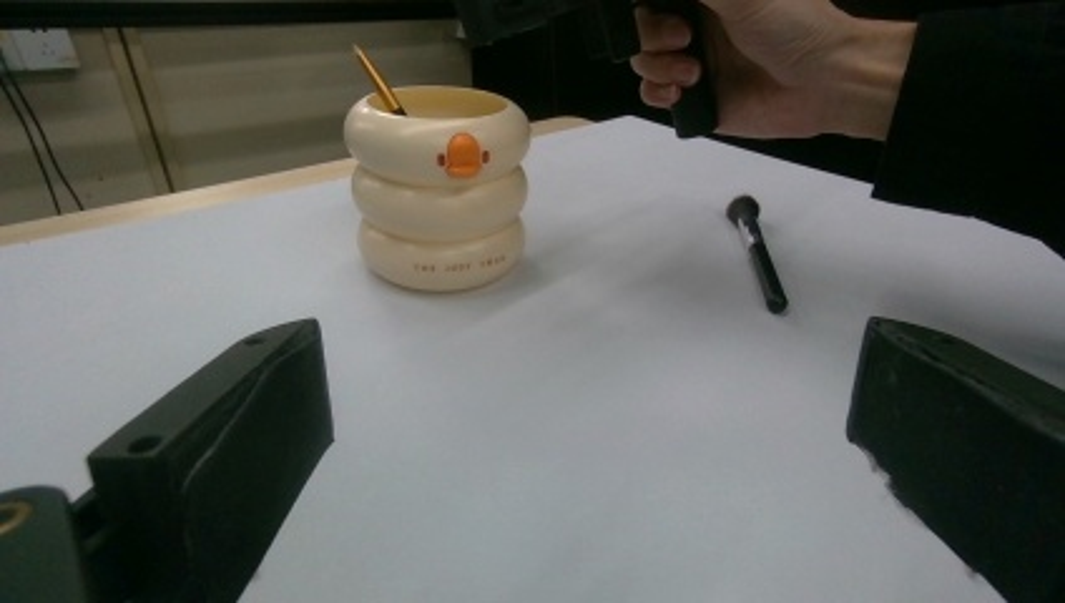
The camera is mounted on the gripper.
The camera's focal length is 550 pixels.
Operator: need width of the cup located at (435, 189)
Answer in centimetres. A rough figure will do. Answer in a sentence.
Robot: From the image, the width of the cup located at (435, 189) is estimated at 10 cm.
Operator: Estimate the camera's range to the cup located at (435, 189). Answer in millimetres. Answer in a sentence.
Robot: The estimated depth of the cup located at (435, 189) from the camera is 282 mm.
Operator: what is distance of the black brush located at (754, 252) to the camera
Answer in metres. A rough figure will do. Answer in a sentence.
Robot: Relative to the camera, the black brush located at (754, 252) sits at a depth of 0.37 m.
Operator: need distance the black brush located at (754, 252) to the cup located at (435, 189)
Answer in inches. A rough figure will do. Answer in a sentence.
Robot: A string stretched from the black brush located at (754, 252) to the cup located at (435, 189) would measure 9 in.
